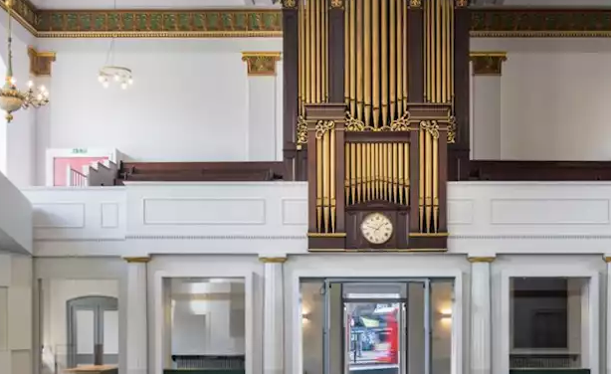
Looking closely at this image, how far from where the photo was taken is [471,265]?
15.6 metres

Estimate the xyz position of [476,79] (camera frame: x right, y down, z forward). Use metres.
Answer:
(3.17, -2.00, 19.59)

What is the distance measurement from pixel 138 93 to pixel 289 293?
6.15 meters

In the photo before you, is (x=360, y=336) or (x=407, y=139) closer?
(x=407, y=139)

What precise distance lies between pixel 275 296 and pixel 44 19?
308 inches

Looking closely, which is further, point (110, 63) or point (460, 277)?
point (110, 63)

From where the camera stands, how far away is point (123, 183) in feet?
54.8

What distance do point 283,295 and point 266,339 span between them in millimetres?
673

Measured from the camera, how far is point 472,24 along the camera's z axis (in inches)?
770

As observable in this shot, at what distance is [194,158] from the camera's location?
2005cm

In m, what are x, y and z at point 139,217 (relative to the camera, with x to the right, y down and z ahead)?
(-2.42, 0.44, 15.89)

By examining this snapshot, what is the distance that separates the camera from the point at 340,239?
50.4 feet

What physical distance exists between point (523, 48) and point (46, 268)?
9339 mm

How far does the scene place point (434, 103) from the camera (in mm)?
15191

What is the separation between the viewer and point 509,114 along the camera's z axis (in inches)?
768

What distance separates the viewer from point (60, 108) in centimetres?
2014

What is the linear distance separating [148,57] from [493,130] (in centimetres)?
659

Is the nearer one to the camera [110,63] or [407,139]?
[407,139]

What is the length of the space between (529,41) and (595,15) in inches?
50.9

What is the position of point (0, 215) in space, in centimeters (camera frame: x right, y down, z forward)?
(-400, 36, 1435)

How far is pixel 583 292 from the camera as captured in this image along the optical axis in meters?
15.8
